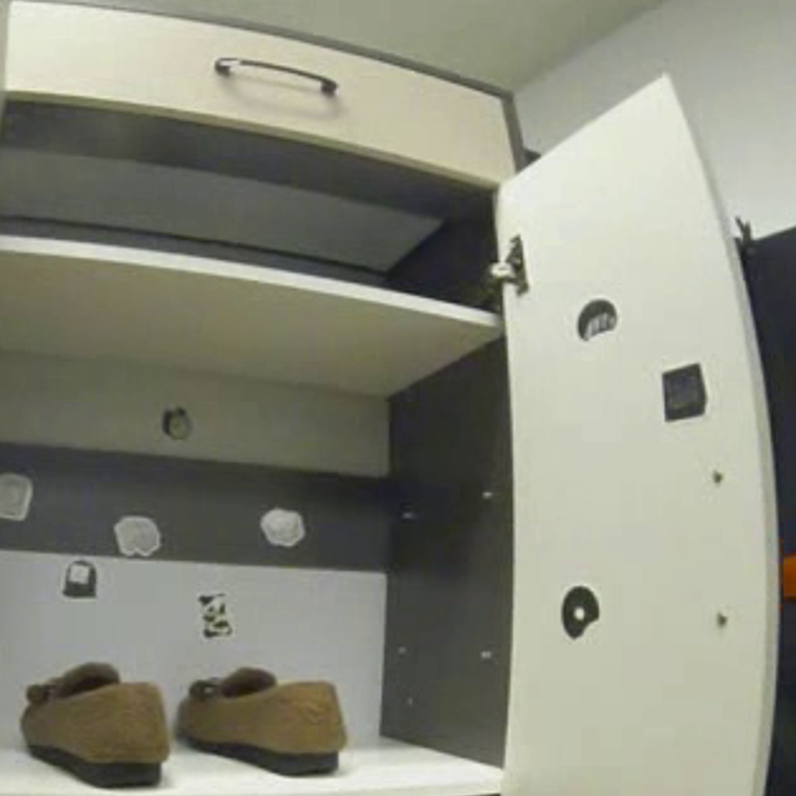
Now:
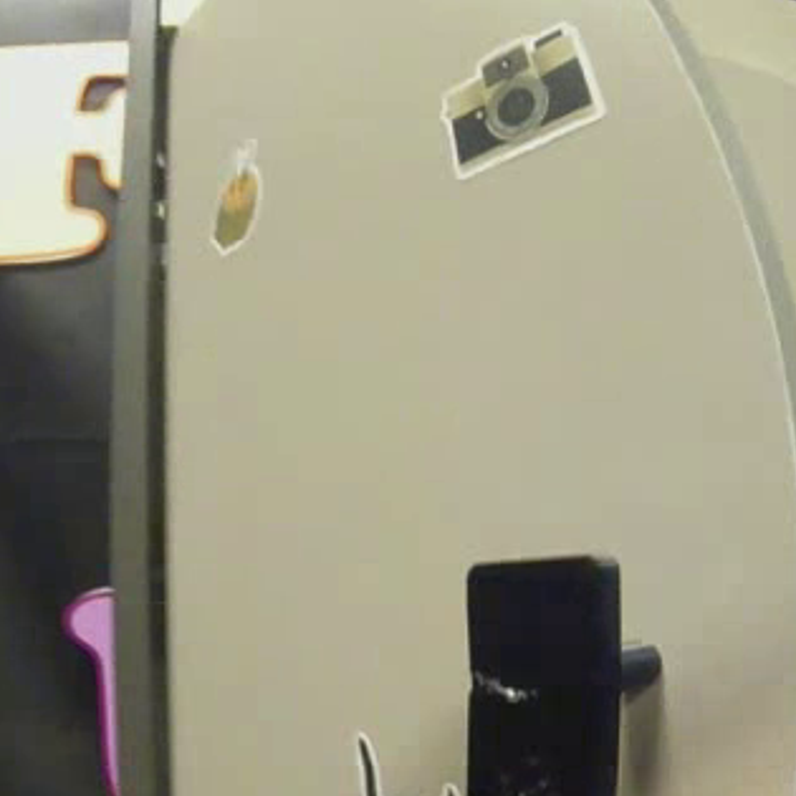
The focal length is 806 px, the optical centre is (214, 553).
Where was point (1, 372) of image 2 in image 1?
out of view
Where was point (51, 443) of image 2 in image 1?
out of view
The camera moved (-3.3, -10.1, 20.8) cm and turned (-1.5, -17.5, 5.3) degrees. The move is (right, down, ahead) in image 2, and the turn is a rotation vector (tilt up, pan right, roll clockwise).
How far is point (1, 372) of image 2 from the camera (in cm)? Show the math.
Match in image 1: out of view, so can't triangulate
Depth by eye ≈ 66.5 cm
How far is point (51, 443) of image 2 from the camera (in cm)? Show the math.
Match in image 1: out of view, so can't triangulate
Depth by eye ≈ 66.5 cm
